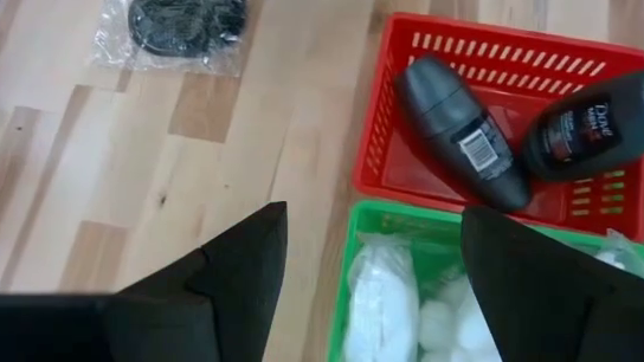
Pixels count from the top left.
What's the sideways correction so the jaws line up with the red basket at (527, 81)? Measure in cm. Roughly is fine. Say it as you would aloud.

right by twelve centimetres

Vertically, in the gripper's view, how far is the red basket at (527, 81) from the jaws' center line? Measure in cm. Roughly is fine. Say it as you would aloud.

up by one centimetre

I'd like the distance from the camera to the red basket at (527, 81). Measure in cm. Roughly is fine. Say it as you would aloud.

twenty-six centimetres

